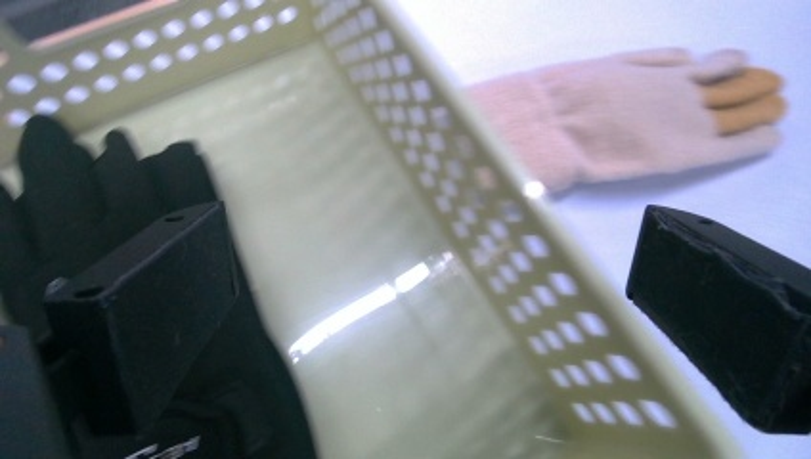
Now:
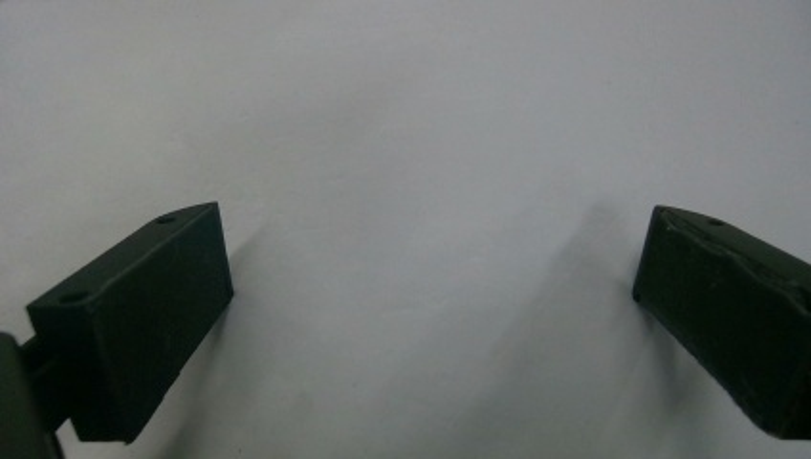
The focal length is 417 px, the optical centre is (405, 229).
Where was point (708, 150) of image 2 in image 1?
out of view
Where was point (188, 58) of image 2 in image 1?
hidden
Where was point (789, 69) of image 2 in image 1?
out of view
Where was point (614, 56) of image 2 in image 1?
out of view
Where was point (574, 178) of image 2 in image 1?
out of view
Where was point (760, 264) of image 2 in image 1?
on the gripper
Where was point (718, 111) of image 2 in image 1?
out of view
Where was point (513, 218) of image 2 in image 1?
out of view
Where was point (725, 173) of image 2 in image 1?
out of view
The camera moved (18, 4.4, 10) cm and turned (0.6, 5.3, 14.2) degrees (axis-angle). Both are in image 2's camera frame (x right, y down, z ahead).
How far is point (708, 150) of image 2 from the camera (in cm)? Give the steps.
In image 1: out of view, so can't triangulate
Depth ~ 11.5 cm
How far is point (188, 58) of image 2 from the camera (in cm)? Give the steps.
In image 1: hidden, so can't triangulate
Depth ~ 12.3 cm
